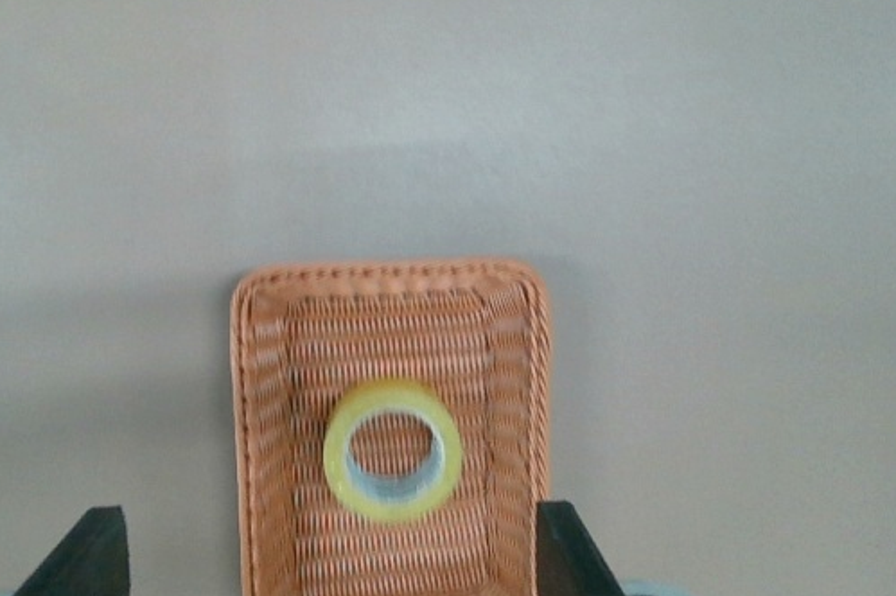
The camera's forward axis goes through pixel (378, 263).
Along the camera axes (x right, y down, z forward), how far is the tape from the camera in each direction? Give signed values in cm. Answer: (0.1, 19.4, 57.4)
